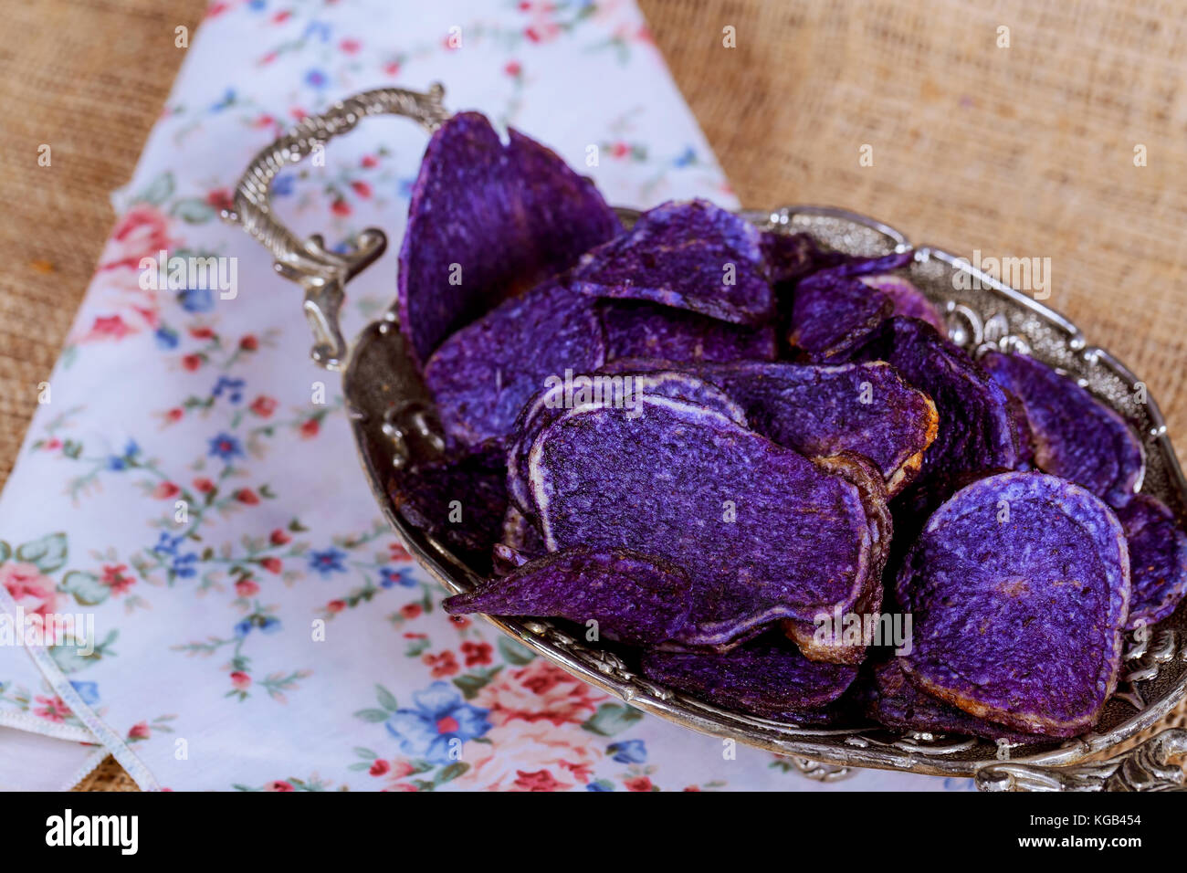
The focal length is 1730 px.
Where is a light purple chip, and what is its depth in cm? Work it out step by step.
Position in the image: (1019, 604)
Edge pixels: (1013, 473), (1024, 730)
Apparent size = √((1024 - 1013)² + (730 - 473)²) = 257 px
True size ≈ 4.0 cm
Distance = focal length · true size / apparent size = 1730 · 4.0 / 257 = 26.9 cm
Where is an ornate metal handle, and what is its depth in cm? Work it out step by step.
Position in the image: (315, 251)
Edge pixels: (312, 358), (357, 94)
Apparent size = √((357 - 312)² + (358 - 94)²) = 268 px
True size ≈ 5.1 cm
Distance = focal length · true size / apparent size = 1730 · 5.1 / 268 = 32.9 cm
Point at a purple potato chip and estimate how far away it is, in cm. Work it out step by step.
Position in the image: (704, 510)
Edge pixels: (533, 445), (877, 580)
Apparent size = √((877 - 533)² + (580 - 445)²) = 370 px
True size ≈ 5.8 cm
Distance = focal length · true size / apparent size = 1730 · 5.8 / 370 = 27.1 cm
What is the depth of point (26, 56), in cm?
42.4
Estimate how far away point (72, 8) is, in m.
0.43
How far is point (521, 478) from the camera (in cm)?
27.6
